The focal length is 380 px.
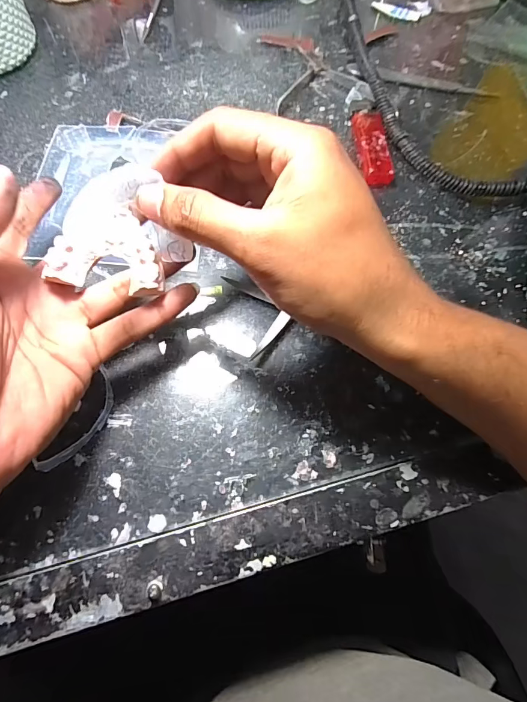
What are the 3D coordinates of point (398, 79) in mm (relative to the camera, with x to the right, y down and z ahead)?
(124, -250, 341)

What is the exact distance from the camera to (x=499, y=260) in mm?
281

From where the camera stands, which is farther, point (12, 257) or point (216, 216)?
point (12, 257)

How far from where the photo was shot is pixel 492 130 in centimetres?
32.9

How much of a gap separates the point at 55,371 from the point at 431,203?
289 millimetres

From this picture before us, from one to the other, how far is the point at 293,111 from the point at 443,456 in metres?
0.30

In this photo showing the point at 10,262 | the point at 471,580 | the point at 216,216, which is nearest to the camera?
the point at 216,216

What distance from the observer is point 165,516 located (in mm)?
212

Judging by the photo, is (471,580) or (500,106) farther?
(471,580)

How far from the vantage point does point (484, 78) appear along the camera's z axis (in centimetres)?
34.7

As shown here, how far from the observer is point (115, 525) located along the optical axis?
20.9cm

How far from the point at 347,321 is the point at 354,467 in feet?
0.36

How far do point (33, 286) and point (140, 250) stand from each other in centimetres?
5.8

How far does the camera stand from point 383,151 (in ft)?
0.97

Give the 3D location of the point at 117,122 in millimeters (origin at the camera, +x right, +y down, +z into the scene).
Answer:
(-119, -186, 302)

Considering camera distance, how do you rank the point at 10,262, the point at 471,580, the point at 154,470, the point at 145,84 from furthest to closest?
the point at 471,580, the point at 145,84, the point at 154,470, the point at 10,262

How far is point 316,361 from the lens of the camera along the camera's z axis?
0.807ft

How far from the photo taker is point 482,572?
2.717 ft

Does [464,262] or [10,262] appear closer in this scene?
[10,262]

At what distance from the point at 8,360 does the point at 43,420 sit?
33mm

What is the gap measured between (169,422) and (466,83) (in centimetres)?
39.2

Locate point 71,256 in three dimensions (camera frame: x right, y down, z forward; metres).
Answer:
(-0.099, -0.049, 0.194)

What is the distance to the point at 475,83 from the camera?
0.34m
